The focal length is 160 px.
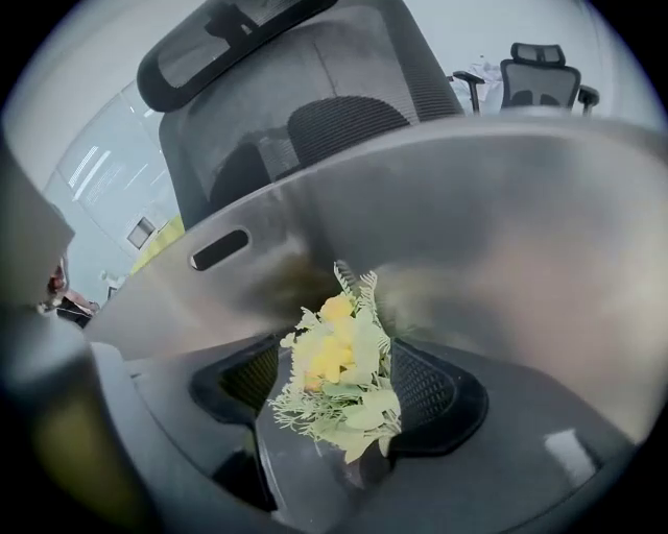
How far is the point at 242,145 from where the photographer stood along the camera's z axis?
43.39 inches

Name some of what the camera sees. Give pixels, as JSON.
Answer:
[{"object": "metal basket", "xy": [470, 229]}]

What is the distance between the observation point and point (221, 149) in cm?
132.9

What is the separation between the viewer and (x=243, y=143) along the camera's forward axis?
1.159m

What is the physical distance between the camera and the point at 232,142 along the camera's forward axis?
1.361 m

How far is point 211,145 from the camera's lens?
4.072 feet

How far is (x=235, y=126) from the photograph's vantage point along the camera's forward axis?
1.304m
